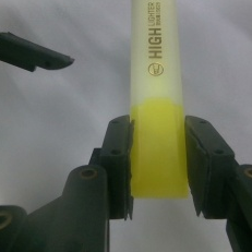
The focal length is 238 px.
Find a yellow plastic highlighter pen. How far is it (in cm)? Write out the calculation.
Location: (157, 99)
Endpoints: (131, 94), (181, 94)
Size in the image = 181 - 131 = 50 px
Physical size: about 1.9 cm
Depth = focal length * physical size / size in the image = 238 * 1.9 / 50 = 9.0 cm
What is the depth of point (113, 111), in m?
0.17
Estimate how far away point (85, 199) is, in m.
0.06
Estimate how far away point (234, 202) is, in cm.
6.7
